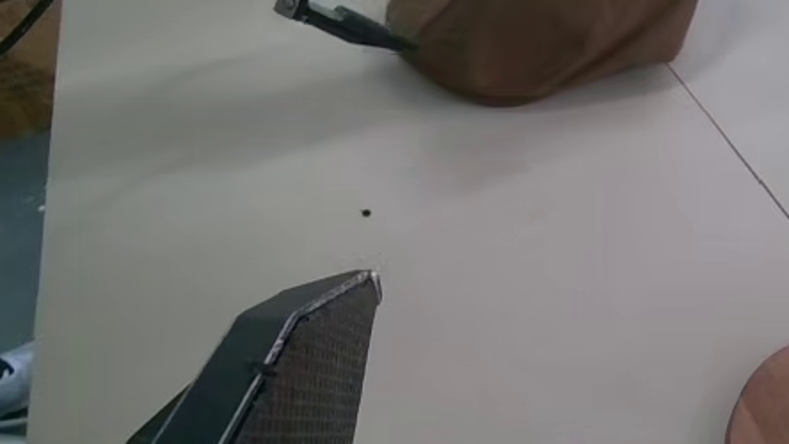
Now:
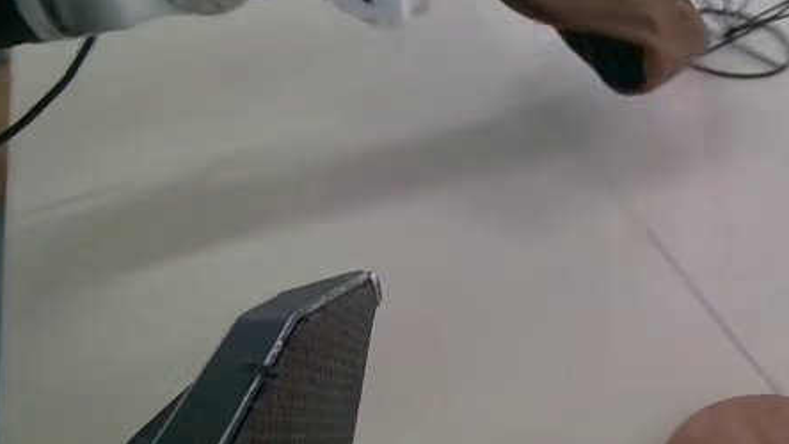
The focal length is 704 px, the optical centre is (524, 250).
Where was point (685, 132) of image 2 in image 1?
[780, 42]
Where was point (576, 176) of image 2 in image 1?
[656, 87]
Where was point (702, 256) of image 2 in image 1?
out of view
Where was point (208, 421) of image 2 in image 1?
on the gripper
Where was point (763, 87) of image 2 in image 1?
out of view
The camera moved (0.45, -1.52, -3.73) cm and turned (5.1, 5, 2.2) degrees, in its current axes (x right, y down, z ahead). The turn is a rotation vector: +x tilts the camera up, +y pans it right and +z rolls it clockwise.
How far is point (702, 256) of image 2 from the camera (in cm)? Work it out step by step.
Same point in image 1: out of view, so can't triangulate
Estimated depth ≈ 48.2 cm
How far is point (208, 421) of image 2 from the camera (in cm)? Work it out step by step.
Same point in image 1: it moves with the camera, so can't triangulate
Estimated depth ≈ 6.3 cm
